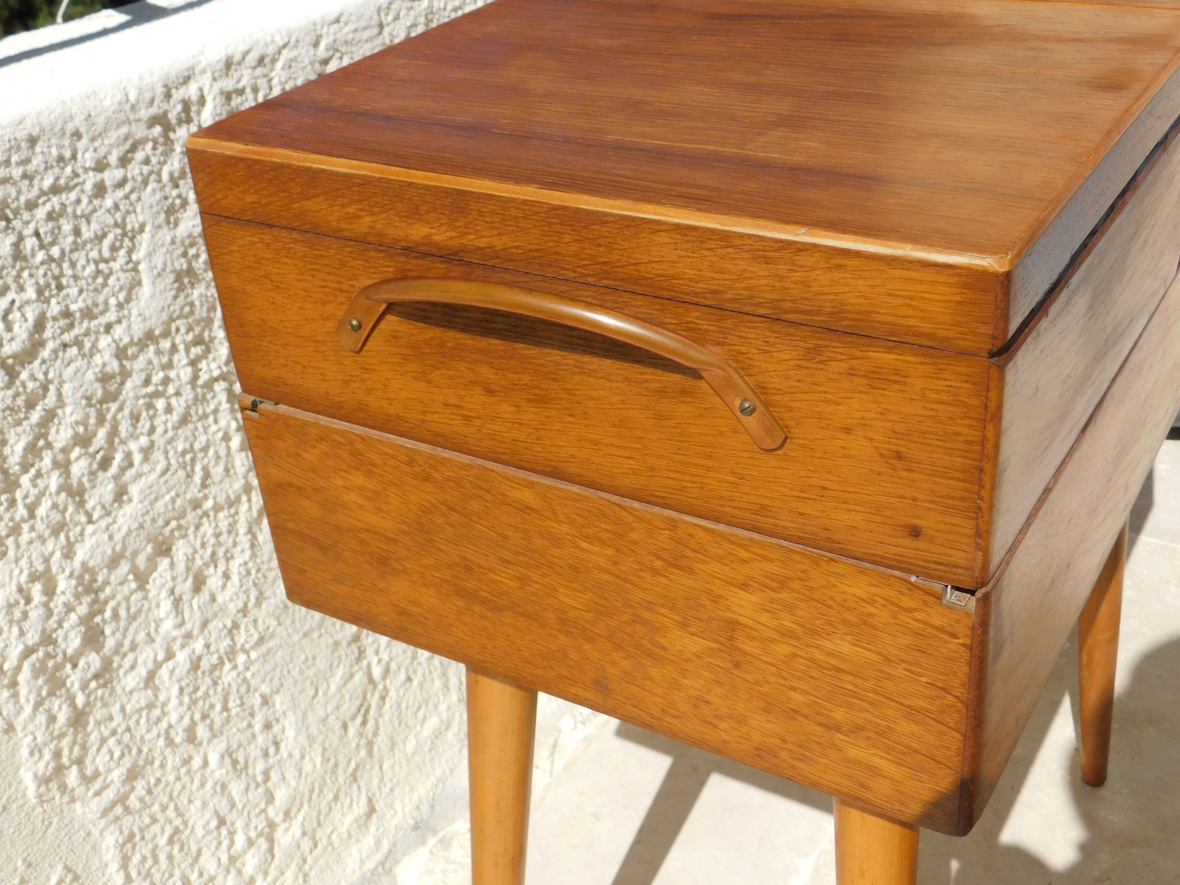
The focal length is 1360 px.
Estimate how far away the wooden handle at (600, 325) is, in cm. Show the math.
Edges: (339, 324), (785, 432)
Real span ≈ 12.8 cm
Span in pixels = √((785 - 339)² + (432 - 324)²) = 459 px
Depth = focal length × real span / span in pixels = 1360 × 12.8 / 459 = 37.9 cm
